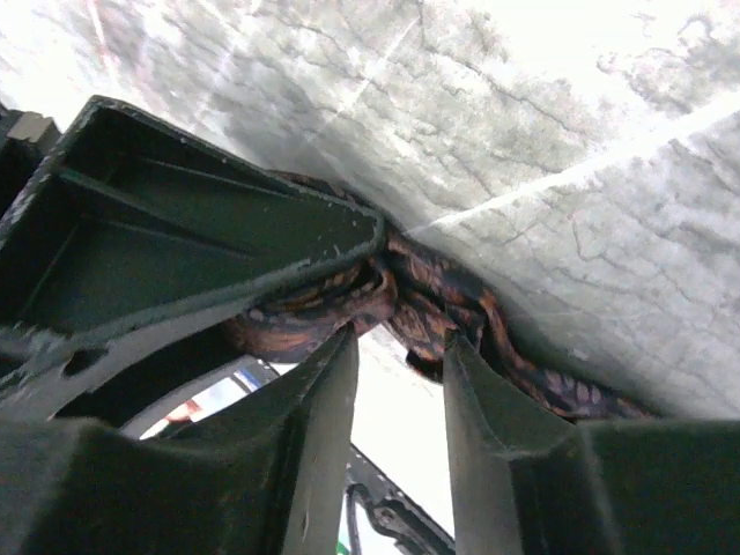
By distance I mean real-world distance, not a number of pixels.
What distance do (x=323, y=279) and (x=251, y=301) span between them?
2.4cm

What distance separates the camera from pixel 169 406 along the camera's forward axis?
0.161m

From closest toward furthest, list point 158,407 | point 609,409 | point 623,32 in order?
point 623,32
point 609,409
point 158,407

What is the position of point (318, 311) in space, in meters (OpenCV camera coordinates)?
(-0.015, 0.010, 0.149)

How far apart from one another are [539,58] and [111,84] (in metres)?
0.215

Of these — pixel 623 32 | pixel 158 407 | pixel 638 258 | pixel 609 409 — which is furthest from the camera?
pixel 158 407

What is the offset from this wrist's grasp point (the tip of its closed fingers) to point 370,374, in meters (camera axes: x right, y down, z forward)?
(-0.008, 0.029, 0.096)

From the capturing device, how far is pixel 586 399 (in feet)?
0.428

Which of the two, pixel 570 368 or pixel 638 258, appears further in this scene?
pixel 570 368

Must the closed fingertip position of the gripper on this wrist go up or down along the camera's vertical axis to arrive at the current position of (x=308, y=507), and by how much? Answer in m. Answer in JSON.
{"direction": "down", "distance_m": 0.027}

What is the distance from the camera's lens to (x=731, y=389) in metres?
0.103

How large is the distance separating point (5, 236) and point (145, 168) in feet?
0.130

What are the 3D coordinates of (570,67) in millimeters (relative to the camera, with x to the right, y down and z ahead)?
(36, -37, 85)

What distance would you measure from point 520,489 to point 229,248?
102 mm

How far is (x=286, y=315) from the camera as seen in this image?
14.8 cm

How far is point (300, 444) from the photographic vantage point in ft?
0.311

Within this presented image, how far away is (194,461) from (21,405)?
0.075 meters

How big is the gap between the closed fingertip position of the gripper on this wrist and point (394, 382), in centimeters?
8.9

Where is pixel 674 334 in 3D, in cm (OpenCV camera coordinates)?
(6.8, 1.3, 10.5)

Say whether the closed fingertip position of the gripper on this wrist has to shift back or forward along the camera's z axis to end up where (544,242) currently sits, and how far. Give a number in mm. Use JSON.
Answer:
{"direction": "back", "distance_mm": 34}

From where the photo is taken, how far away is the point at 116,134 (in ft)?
0.453

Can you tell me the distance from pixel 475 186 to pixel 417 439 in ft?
0.578

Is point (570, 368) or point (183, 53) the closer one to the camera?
point (570, 368)

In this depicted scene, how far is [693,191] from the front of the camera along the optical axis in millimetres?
83

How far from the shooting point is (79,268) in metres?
0.127

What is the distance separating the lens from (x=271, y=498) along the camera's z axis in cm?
7.7

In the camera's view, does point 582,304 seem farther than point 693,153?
Yes
